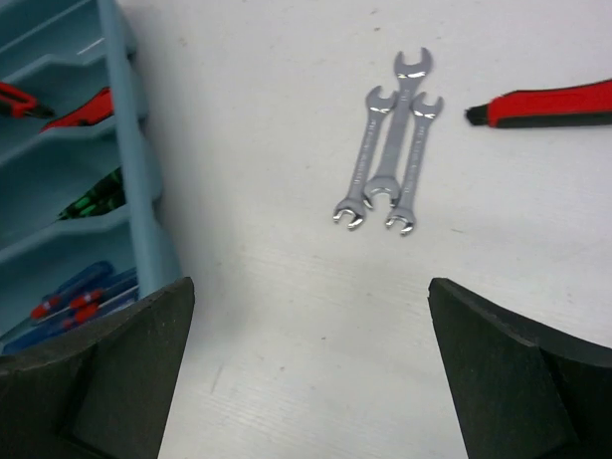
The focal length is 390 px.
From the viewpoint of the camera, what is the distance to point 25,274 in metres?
0.417

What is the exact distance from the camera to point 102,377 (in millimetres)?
87

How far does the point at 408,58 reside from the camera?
1.344ft

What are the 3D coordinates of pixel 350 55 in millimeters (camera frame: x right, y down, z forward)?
(50, -195, 436)

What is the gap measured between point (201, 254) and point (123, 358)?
317mm

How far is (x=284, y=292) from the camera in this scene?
1.198 feet

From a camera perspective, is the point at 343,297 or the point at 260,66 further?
the point at 260,66

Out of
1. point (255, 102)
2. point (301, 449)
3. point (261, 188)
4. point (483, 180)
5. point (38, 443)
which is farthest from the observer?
point (255, 102)

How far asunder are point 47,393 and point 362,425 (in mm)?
283

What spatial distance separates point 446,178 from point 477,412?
277 millimetres

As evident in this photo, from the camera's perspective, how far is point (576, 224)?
30.7 centimetres

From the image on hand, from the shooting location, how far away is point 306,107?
1.414 feet

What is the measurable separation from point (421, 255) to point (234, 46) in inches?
14.13

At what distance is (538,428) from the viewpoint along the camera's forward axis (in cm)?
7.7

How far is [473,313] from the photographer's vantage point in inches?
4.24

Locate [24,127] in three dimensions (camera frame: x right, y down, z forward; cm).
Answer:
(-37.6, -13.6, 52.6)

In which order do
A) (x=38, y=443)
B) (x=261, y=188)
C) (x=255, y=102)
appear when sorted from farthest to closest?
(x=255, y=102) > (x=261, y=188) > (x=38, y=443)

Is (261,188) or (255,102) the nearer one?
(261,188)

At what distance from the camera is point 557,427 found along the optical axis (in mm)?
71

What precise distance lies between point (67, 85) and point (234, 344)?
1.303 feet

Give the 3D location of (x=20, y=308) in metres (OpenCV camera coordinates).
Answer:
(-0.315, 0.087, 0.434)

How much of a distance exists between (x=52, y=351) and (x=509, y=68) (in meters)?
0.423

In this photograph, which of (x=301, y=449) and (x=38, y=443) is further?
(x=301, y=449)
